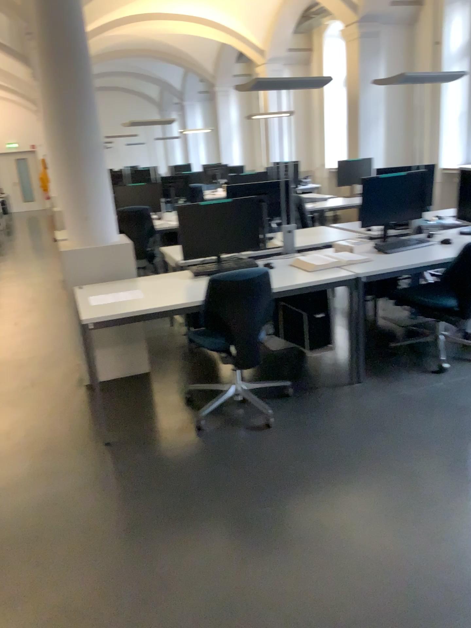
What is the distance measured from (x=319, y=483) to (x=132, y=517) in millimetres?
843

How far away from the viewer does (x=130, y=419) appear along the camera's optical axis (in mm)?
3131

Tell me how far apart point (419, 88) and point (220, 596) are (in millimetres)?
3811

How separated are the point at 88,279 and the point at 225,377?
1185mm

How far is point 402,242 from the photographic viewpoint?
3.79 meters

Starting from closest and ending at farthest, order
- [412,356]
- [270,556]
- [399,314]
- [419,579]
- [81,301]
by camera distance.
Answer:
[419,579] → [270,556] → [81,301] → [412,356] → [399,314]

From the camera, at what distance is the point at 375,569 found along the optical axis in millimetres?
1896

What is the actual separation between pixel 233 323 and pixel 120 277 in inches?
42.3

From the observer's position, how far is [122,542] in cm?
212

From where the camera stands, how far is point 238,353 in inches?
116

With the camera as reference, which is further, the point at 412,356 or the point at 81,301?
the point at 412,356

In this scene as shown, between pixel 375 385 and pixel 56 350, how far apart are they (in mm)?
2556

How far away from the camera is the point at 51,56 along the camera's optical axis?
10.6 ft

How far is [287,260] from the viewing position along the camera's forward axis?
141 inches

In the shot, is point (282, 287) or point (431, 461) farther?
point (282, 287)

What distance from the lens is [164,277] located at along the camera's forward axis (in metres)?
3.33

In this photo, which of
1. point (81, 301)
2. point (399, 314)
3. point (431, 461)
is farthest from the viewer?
point (399, 314)

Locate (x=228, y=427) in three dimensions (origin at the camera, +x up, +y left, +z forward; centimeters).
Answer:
(-67, 4, 295)

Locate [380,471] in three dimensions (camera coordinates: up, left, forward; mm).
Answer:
(-765, -681, 2451)

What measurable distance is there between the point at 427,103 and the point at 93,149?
8.35 feet

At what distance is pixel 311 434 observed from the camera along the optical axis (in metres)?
2.81

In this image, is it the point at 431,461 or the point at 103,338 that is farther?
the point at 103,338

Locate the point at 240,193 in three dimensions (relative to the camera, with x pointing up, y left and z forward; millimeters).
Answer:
(887, -47, 4109)
